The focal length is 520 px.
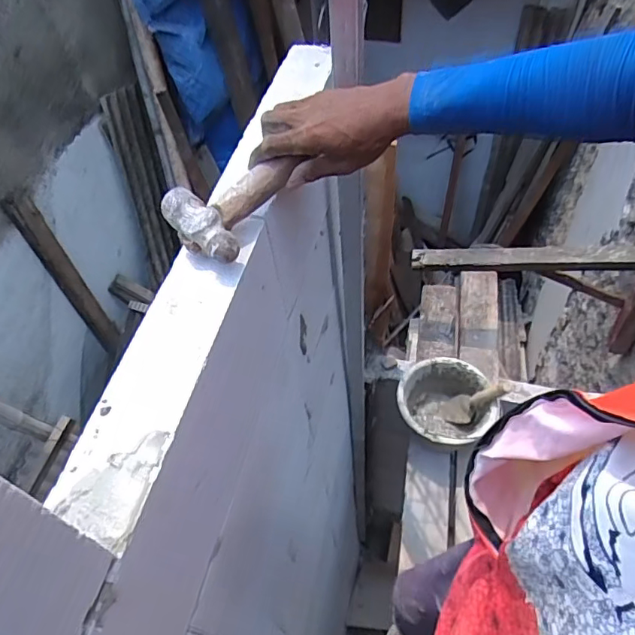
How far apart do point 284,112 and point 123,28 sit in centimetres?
215.5

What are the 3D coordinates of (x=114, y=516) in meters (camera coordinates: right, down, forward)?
(-0.146, 0.143, 0.387)

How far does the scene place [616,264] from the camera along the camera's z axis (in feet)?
4.550

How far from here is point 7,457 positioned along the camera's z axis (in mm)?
2160

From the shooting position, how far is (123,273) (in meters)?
2.713

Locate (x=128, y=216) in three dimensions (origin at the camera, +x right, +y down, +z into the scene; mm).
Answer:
(-969, -519, 2686)

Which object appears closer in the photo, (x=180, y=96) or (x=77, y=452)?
(x=77, y=452)

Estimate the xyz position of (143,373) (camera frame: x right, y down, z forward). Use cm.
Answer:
(-15.0, 4.7, 45.9)

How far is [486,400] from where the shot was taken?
1.349m

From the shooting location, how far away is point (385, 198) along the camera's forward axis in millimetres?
1251

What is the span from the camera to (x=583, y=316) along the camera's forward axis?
7.228ft

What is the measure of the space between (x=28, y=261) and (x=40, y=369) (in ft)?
1.577

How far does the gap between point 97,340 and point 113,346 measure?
0.101m

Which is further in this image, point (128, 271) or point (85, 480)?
point (128, 271)

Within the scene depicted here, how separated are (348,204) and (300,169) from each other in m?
0.331

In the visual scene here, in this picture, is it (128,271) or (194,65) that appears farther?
(128,271)

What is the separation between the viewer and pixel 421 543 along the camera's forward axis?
1.388 metres

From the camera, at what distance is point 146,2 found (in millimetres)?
2140

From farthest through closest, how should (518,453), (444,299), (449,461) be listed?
(444,299), (449,461), (518,453)

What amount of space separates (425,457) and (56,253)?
5.890 ft

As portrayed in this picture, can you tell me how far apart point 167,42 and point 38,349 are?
1.453 m

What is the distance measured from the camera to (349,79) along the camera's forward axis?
2.140 ft

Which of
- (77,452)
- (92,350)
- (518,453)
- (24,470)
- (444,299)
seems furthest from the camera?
(92,350)
